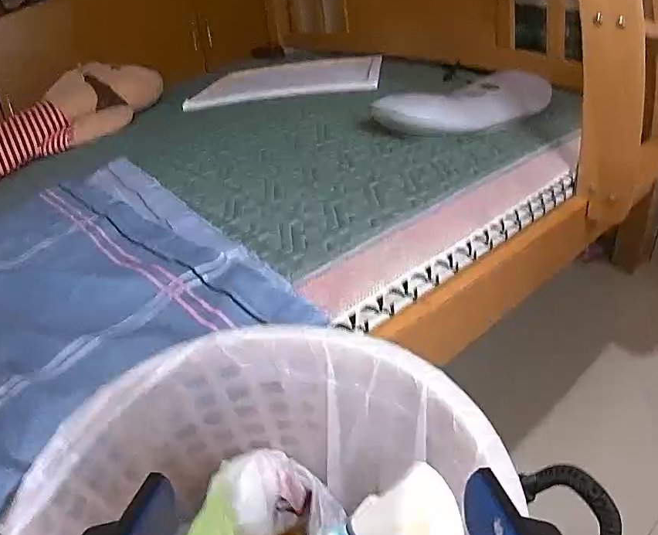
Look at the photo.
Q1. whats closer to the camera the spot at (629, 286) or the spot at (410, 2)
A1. the spot at (629, 286)

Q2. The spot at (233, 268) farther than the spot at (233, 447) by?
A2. 13.8 cm

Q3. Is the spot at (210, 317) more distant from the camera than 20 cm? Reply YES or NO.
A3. YES

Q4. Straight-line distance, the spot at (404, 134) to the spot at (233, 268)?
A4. 42.4 cm

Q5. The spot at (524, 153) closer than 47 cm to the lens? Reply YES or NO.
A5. NO

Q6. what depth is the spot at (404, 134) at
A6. 75.5 cm

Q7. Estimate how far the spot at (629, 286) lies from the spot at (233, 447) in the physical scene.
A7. 99.3 cm

